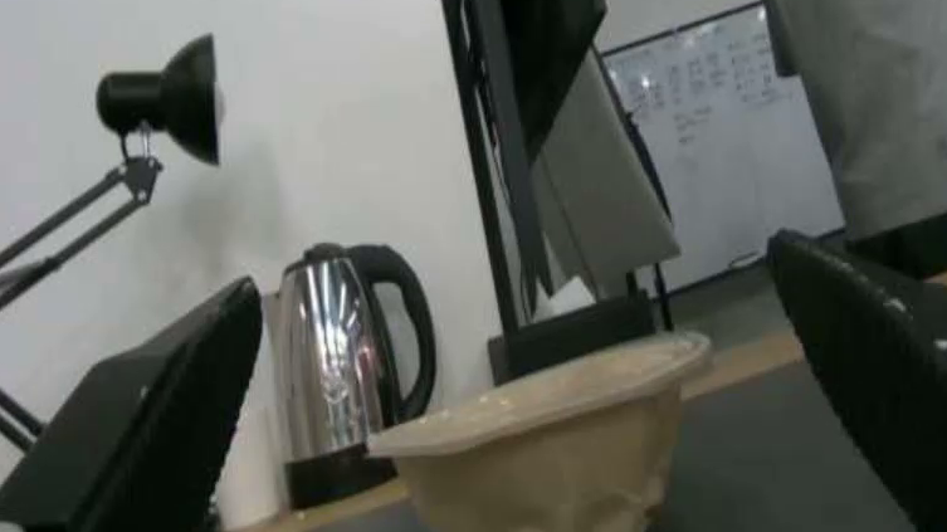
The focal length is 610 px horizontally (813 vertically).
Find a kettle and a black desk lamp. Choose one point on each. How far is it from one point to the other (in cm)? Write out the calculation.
Kettle: pixel (341, 396), depth: about 72.1 cm
Black desk lamp: pixel (177, 101), depth: about 69.2 cm
Offset in the image plane: about 31.7 cm
Depth offset = 72.1 - 69.2 = 2.9 cm
Total distance = sqrt(offset in the image plane^2 + depth offset^2) = sqrt(31.7^2 + 2.9^2) = 31.8 cm
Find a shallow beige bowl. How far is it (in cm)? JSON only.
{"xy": [537, 481], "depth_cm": 27.2}
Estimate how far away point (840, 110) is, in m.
1.27
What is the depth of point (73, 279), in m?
0.87
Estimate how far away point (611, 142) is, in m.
1.84
